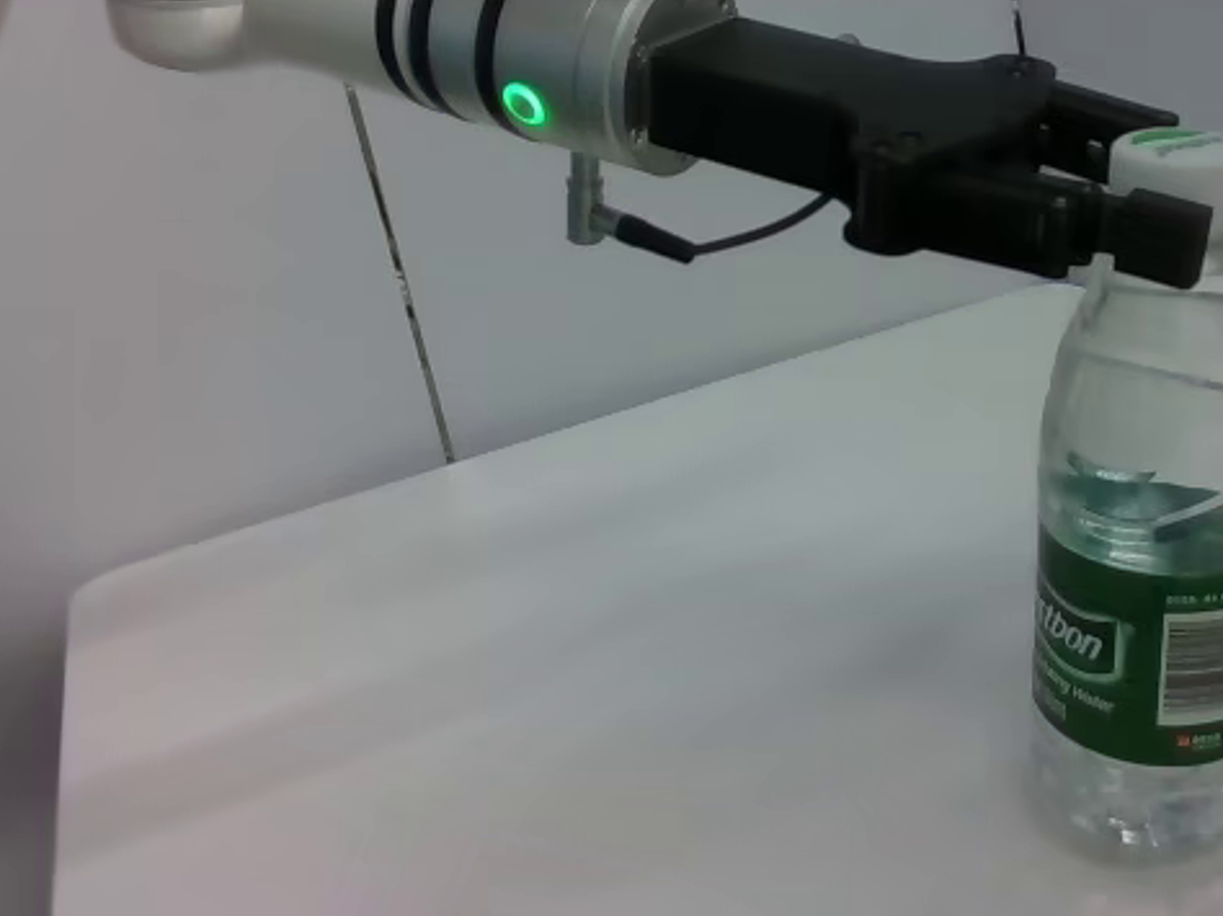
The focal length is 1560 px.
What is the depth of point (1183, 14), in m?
0.82
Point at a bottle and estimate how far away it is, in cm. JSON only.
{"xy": [1164, 427], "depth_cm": 37.2}
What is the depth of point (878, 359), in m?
0.91
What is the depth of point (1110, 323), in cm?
37.5
